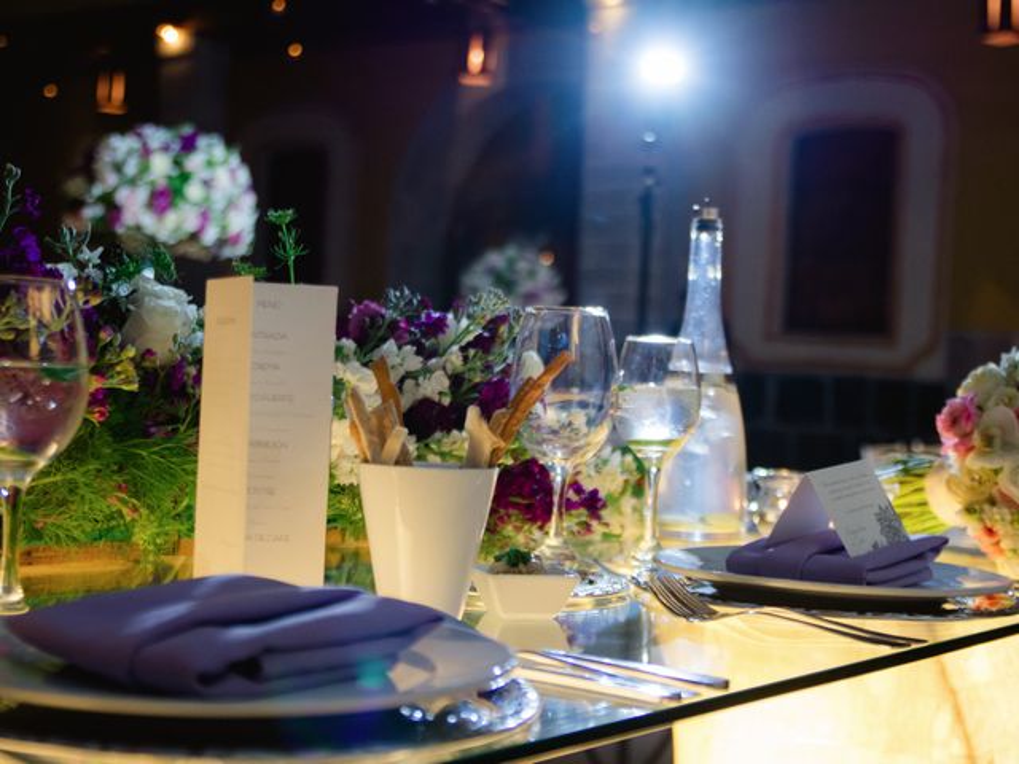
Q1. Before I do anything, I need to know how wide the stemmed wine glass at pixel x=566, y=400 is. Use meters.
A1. Around 0.072 m across.

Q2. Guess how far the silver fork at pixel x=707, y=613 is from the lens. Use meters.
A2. It's 1.533 m away.

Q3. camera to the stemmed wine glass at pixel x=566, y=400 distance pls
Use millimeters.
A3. Approximately 1602 mm.

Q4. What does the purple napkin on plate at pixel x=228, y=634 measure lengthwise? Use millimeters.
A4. It comes to about 224 mm.

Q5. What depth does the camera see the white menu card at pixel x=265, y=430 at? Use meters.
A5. It's about 1.416 m away.

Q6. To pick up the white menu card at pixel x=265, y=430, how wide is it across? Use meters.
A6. Close to 0.081 m.

